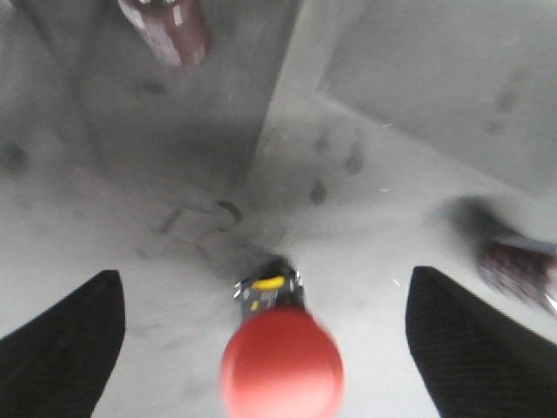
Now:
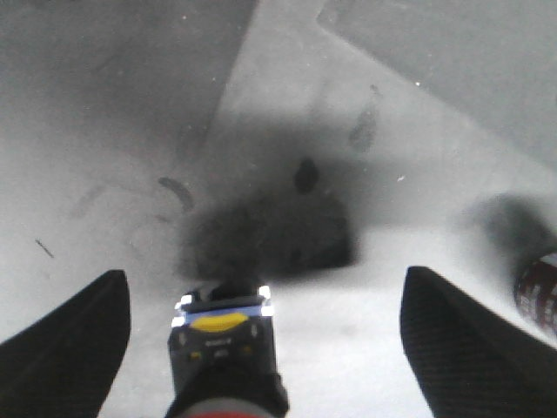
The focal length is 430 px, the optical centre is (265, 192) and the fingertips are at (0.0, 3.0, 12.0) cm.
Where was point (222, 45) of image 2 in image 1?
[254, 113]
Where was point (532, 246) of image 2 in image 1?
[487, 232]
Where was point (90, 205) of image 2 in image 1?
[173, 223]
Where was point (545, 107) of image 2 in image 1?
[479, 134]
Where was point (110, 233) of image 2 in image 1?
[186, 241]
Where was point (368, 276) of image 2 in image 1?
[370, 262]
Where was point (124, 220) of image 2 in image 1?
[195, 232]
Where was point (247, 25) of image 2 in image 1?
[270, 99]
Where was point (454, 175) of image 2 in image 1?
[422, 185]
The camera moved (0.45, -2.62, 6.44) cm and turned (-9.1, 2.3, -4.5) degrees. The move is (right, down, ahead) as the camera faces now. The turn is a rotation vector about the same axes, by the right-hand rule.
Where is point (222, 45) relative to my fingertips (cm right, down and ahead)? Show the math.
Match in image 1: (254, 113)
Lens distortion: small
Corrected for the turn = (254, 113) rotated by (9.1, -2.3, 4.5) degrees = (245, 38)
Parallax in x = 245 - 222 = 23 px
Pixels from centre = 245 - 265 = -20 px
Depth = (focal length · move right - pixels from centre · move ahead) / parallax = (430 · 0.45 - (-20) · 6.44) / 23 = (193.5 - (-128.8)) / 23 = 322.3 / 23 = 14.0 cm
Right of the camera = (x - centre x) · depth / focal length = (222 - 265) · 14.0 / 430 = -1.4 cm
Down from the camera = (y - centre y) · depth / focal length = (45 - 192) · 14.0 / 430 = -4.8 cm
Offset = (right, down, depth) - fingertips = (-1.4, -4.8, 14.0) - (0.0, 3.0, 12.0) = (-1.4, -7.8, 2.0) cm
If I closed now, would that point be between the fingertips? no
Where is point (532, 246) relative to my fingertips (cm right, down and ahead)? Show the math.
Match in image 1: (487, 232)
Lens distortion: small
Corrected for the turn = (487, 232) rotated by (9.1, -2.3, 4.5) degrees = (463, 180)
Parallax in x = 463 - 532 = -69 px
Pixels from centre = 463 - 265 = 198 px
Depth = (focal length · move right - pixels from centre · move ahead) / parallax = (430 · 0.45 - 198 · 6.44) / (-69) = (193.5 - 1275.12) / (-69) = -1081.62 / (-69) = 15.7 cm
Right of the camera = (x - centre x) · depth / focal length = (532 - 265) · 15.7 / 430 = 9.7 cm
Down from the camera = (y - centre y) · depth / focal length = (246 - 192) · 15.7 / 430 = 2.0 cm
Offset = (right, down, depth) - fingertips = (9.7, 2.0, 15.7) - (0.0, 3.0, 12.0) = (9.7, -1.0, 3.7) cm
If I closed now, would that point be between the fingertips? no
